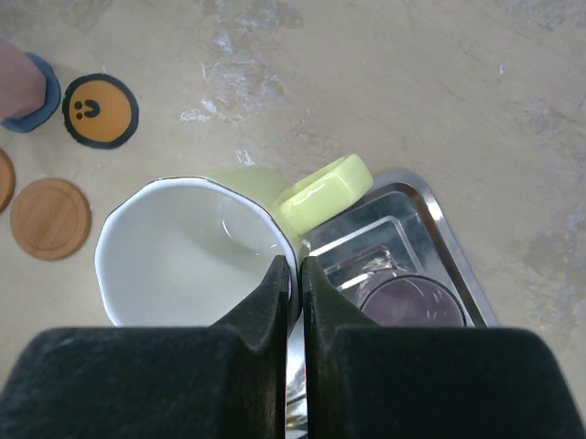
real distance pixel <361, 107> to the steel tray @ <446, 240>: 0.16 m.
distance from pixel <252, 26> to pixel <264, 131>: 0.12 m.
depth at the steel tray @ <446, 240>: 0.36 m.
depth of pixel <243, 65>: 0.39 m.
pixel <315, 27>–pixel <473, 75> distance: 0.18 m.
